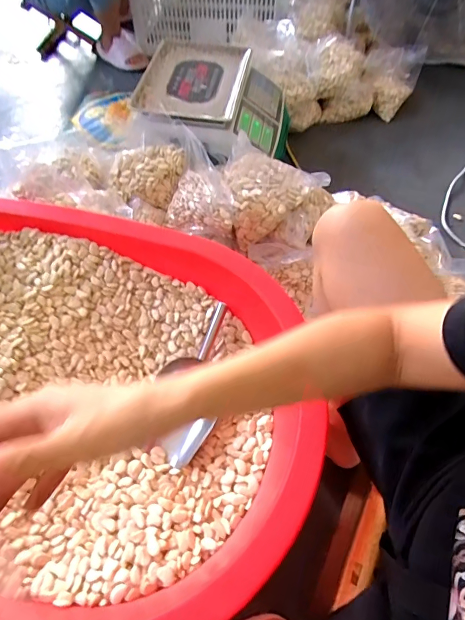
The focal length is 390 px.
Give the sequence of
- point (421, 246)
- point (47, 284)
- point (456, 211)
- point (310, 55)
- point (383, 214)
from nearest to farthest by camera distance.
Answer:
point (383, 214) → point (47, 284) → point (421, 246) → point (456, 211) → point (310, 55)

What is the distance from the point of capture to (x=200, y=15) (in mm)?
1318

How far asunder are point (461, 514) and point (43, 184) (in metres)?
0.813

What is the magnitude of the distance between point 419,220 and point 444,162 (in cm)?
41.7

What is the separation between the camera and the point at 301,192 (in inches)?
29.41

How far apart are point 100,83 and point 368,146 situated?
0.970 meters

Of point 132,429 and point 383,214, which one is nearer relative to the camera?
point 132,429

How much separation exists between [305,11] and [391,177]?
57.0 centimetres

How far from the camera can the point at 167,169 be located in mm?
802

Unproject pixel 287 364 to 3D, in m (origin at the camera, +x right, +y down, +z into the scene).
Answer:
(0.042, 0.041, 0.298)

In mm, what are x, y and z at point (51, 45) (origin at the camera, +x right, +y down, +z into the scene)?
(-695, -1018, 1500)

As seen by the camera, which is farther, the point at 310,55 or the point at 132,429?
the point at 310,55

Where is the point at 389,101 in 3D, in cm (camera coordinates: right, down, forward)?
(48.2, -64.0, 119.8)

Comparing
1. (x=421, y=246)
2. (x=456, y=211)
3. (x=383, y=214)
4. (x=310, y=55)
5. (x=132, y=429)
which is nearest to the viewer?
(x=132, y=429)

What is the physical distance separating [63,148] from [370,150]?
2.729 feet

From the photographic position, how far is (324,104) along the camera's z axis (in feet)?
3.890

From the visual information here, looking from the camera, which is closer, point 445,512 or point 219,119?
point 445,512

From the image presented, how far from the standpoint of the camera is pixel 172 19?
1358 millimetres

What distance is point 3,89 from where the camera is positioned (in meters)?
1.496

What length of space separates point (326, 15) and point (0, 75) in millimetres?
1219

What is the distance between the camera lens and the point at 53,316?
2.122ft

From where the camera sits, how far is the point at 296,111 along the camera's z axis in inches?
44.80

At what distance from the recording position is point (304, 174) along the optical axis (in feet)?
2.481
